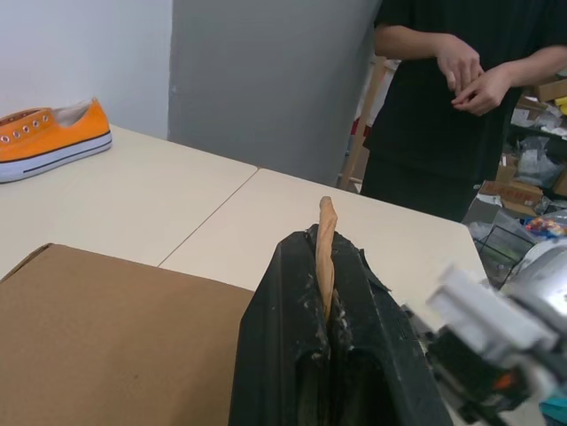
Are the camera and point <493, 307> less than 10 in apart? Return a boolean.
True
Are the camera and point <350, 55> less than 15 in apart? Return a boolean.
False
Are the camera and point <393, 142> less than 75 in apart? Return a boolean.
True
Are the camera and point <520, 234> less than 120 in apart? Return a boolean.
True
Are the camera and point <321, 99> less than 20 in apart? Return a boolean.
False
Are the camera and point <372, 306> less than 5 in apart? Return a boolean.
True
